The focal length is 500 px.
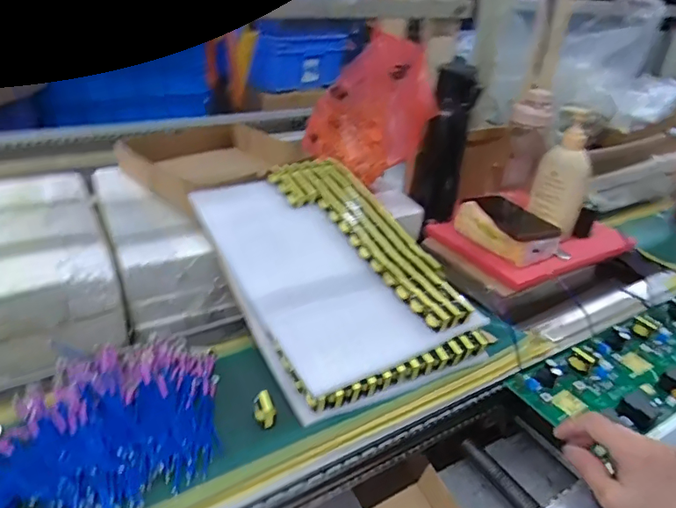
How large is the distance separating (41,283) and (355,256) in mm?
354

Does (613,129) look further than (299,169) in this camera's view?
Yes

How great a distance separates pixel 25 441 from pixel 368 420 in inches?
11.77

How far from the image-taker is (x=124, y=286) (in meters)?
0.616

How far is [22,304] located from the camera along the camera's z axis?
1.746ft

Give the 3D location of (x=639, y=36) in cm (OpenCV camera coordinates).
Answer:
(59.6, -42.9, 98.1)

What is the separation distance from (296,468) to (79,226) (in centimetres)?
43.8

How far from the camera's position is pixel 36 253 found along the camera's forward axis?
1.895 ft

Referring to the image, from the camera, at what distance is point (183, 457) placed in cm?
42.2

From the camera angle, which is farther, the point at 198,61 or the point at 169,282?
the point at 198,61

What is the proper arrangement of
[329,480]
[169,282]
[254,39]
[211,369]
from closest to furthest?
[329,480] → [211,369] → [169,282] → [254,39]

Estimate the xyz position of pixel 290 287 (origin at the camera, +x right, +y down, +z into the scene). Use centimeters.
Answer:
(-5.5, 3.9, 57.0)

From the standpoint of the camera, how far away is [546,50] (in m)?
0.869

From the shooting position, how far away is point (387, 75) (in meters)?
0.820

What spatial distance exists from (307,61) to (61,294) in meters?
1.847

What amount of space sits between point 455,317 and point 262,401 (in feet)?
0.724

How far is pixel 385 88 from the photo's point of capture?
82.2 centimetres

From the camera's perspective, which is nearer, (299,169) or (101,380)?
(101,380)

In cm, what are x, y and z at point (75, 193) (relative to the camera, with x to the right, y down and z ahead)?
(-38.0, -8.7, 72.1)

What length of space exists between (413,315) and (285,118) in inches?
34.10

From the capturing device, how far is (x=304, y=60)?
217.3cm

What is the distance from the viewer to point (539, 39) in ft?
2.858

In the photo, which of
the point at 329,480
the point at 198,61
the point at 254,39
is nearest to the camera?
the point at 329,480
